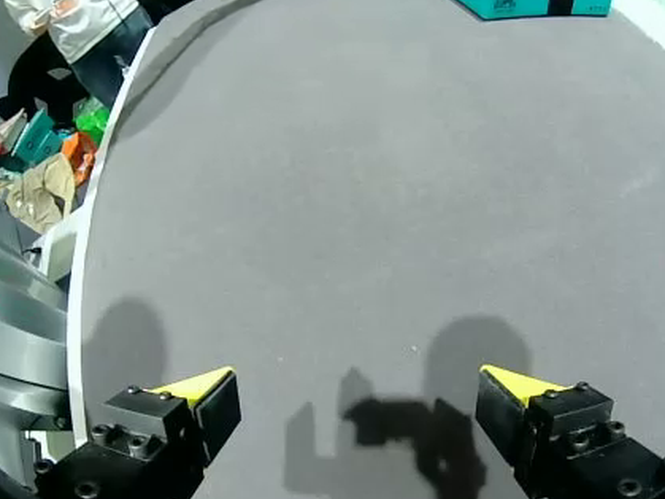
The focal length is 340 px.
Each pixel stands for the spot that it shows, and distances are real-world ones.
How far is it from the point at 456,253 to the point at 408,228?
4.3 cm

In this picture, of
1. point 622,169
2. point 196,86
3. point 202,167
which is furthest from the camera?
point 196,86

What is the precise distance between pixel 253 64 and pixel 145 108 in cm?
20.7

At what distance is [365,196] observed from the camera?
11.22 inches

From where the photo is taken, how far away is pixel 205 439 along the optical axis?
79 millimetres

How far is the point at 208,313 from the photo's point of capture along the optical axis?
0.900 ft

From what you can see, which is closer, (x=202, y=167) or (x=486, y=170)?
(x=486, y=170)

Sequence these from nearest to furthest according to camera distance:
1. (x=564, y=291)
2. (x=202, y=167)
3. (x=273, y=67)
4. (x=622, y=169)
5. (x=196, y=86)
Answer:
(x=564, y=291), (x=622, y=169), (x=202, y=167), (x=273, y=67), (x=196, y=86)

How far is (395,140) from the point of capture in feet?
1.00

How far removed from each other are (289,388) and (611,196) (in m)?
0.32

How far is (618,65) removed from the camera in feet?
0.94

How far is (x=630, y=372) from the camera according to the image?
16.5 centimetres

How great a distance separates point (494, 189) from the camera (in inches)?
10.16

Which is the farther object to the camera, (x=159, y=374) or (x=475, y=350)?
(x=159, y=374)

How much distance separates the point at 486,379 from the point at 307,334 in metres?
0.16

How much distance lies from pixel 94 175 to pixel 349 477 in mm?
547

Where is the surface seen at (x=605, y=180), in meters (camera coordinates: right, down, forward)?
(0.252, -0.066, 0.233)

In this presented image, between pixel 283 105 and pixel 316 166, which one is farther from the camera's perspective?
pixel 283 105

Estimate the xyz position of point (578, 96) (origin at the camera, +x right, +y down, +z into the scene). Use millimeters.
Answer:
(277, -179, 280)

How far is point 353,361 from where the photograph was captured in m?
0.23

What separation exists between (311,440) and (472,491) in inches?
4.66

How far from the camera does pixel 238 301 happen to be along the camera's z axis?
0.27 m

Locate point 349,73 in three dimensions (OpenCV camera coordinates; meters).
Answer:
(0.018, -0.211, 0.366)
